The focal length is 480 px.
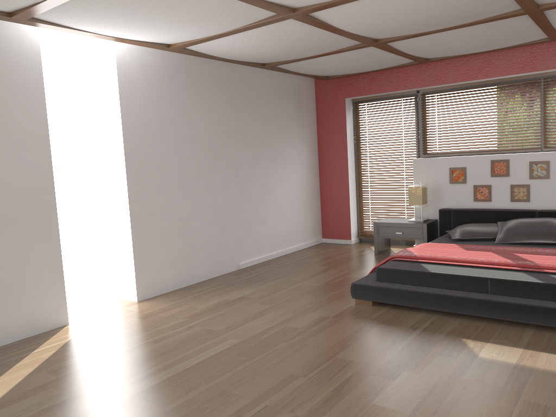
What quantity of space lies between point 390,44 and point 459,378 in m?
3.38

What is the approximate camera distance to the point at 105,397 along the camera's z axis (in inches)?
108

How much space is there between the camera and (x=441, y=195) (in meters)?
6.08

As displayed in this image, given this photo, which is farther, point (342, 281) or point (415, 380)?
point (342, 281)

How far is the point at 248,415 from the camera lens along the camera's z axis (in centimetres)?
246

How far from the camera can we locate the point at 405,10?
11.7 feet

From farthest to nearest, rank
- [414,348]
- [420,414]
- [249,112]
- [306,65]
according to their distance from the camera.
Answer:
[249,112] > [306,65] > [414,348] > [420,414]

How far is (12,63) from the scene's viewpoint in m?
3.70

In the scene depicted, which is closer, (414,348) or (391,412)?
(391,412)

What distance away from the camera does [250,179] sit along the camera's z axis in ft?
19.6

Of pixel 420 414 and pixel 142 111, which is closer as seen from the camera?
pixel 420 414

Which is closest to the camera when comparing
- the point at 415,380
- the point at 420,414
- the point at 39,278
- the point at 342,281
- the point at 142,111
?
the point at 420,414

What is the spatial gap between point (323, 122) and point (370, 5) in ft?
11.9

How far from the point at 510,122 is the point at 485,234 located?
5.18 feet

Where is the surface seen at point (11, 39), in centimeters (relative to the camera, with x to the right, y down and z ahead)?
(-204, -130, 369)

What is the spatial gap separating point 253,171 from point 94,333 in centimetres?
288

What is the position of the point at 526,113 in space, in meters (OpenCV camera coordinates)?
(2.93, -1.11, 5.66)

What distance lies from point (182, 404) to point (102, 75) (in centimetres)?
325

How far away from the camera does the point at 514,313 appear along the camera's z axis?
3403 millimetres

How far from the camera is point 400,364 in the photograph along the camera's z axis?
2.94 metres

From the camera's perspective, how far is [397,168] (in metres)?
6.67

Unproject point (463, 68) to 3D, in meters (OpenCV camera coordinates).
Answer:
(2.25, -1.70, 5.84)

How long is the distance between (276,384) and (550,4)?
354 centimetres
